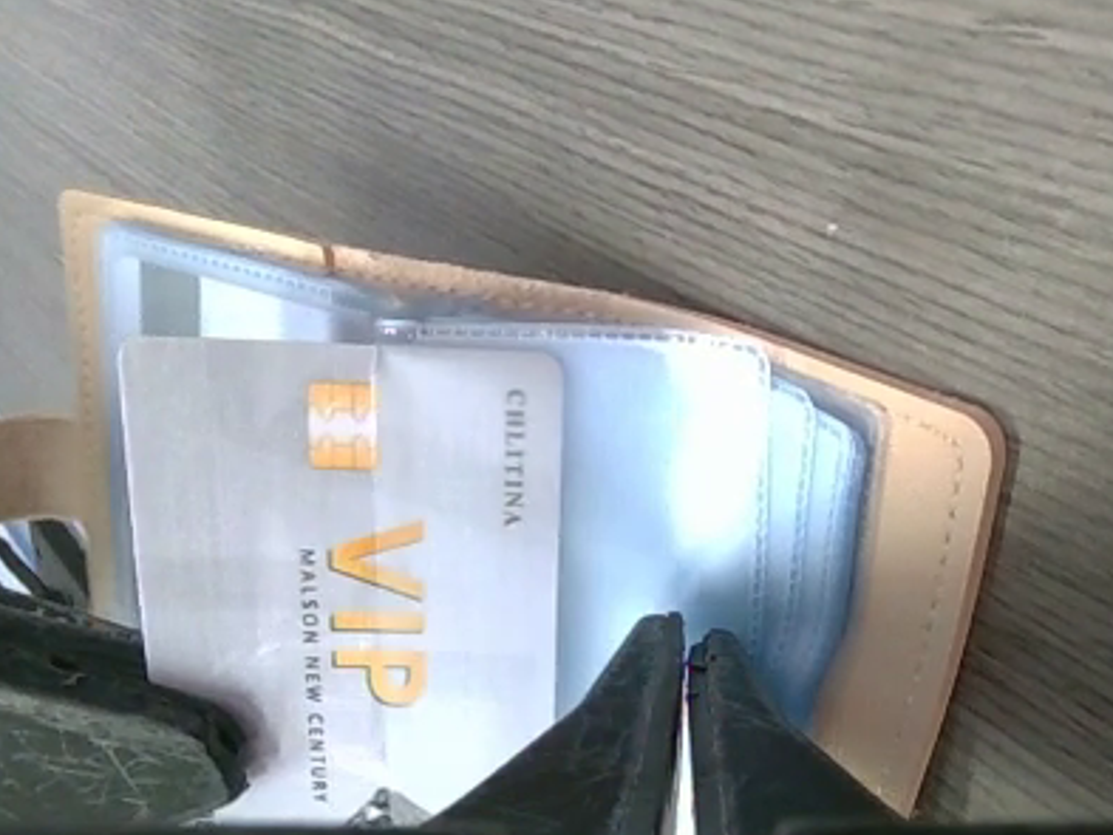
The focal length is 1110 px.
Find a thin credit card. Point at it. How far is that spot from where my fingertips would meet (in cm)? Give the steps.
Where the fingertips would meet: at (682, 648), depth ≈ 14.9 cm
Thin credit card: at (344, 502), depth ≈ 13.9 cm
Forward = object depth − fingertip depth = 13.9 − 14.9 = -1.0 cm
Right of the fingertips ≈ -4.2 cm
Down from the fingertips ≈ -1.9 cm
Straight-line distance = √(forward² + right² + down²) = √((-1.0)² + (-4.2)² + (-1.9)²) = 4.7 cm
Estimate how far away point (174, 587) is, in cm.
14.1
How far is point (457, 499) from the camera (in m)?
0.140
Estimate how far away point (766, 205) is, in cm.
13.3
